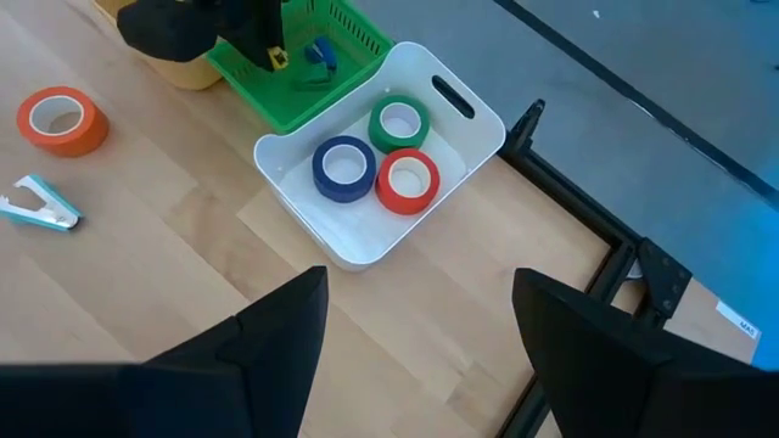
<question>In this wrist-cam shot, is the staple remover at x=57, y=214 right of the fingers? Return JSON.</question>
<answer>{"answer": false}</answer>
<question>from the fingertips, is the white bin at x=481, y=122 under 0.47 m away
Return JSON.</question>
<answer>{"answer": true}</answer>
<question>Looking down the gripper's axis, how far ahead of the tips is the staple remover at x=57, y=214 in meters? Return JSON.</question>
<answer>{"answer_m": 0.222}</answer>
